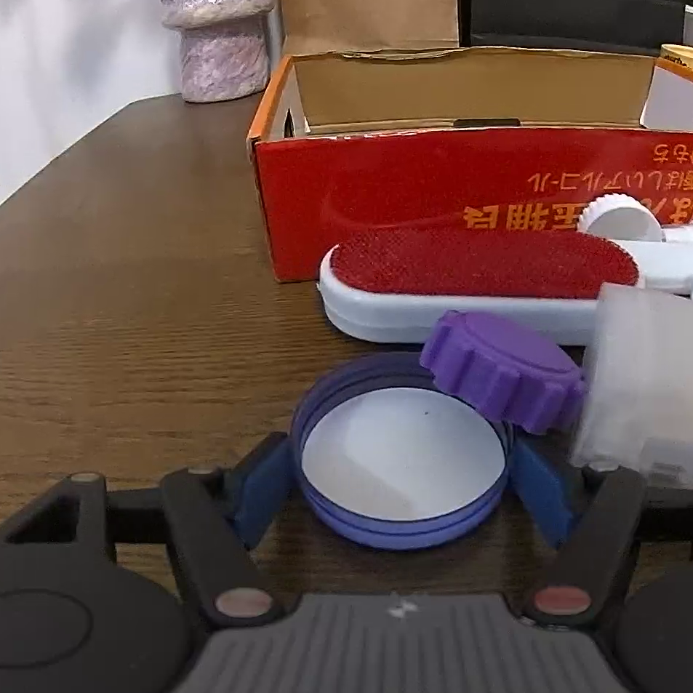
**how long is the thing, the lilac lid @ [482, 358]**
It measures roughly 0.050 m.

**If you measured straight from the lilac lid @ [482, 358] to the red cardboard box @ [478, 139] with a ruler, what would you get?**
About 0.113 m.

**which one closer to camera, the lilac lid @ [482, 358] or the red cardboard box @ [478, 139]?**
The closer one is the lilac lid.

